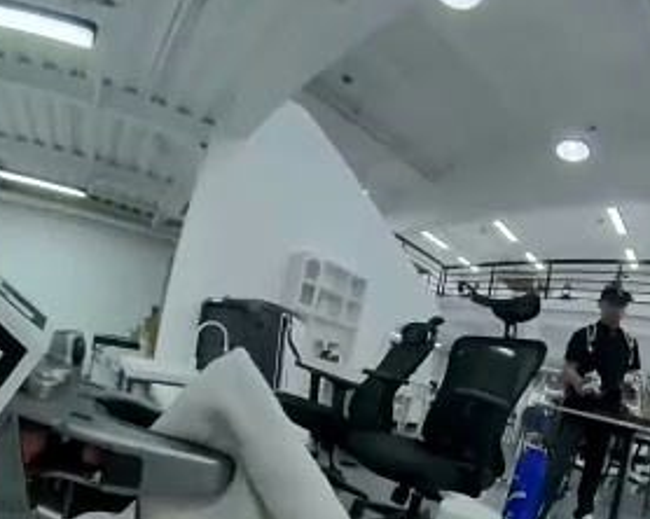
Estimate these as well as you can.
Tell me: the spot at pixel [265, 218] or the spot at pixel [473, 450], which is nearer the camera?
spot at pixel [473, 450]
Compared with the spot at pixel [188, 478], is the spot at pixel [253, 260] closer to the camera?
No.
How far does the spot at pixel [241, 199] lie from the point of view of this shot? Use m. A rough figure will do. Just the number.
3.5
What's the 3D distance the spot at pixel [473, 450] to the spot at pixel [265, 218]? Use m. A rough figure will do. Just the number.
3.0
